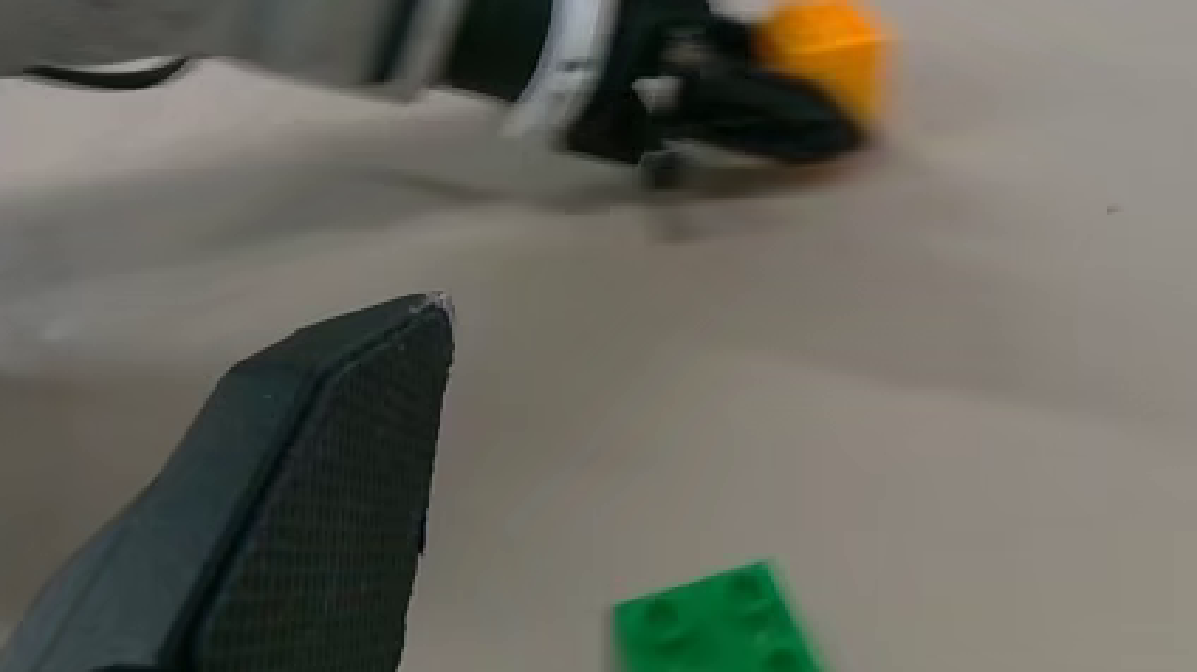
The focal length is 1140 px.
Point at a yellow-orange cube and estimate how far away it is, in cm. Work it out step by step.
Location: (831, 43)
Edge pixels: (773, 8), (885, 79)
Apparent size = sqrt((885 - 773)**2 + (79 - 8)**2) = 133 px
Real size ~ 4.2 cm
Distance = focal length * real size / apparent size = 1140 * 4.2 / 133 = 36.0 cm
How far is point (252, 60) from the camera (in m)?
0.28
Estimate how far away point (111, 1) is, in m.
0.25
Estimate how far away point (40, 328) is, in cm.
28.3
